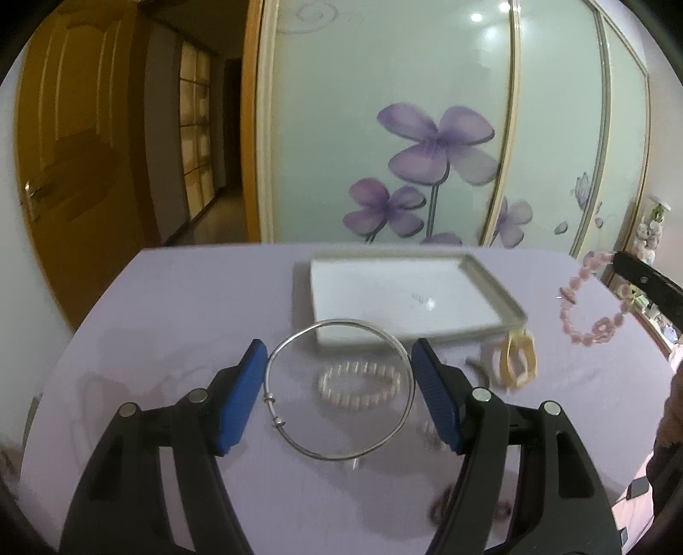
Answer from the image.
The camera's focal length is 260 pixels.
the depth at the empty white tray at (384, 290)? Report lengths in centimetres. 38.8 centimetres
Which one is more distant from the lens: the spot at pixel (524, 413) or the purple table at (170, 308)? the purple table at (170, 308)
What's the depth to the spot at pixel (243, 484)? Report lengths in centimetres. 15.5 centimetres
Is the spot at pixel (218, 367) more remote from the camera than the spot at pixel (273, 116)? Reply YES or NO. NO
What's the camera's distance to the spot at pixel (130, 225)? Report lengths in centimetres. 117.5 centimetres
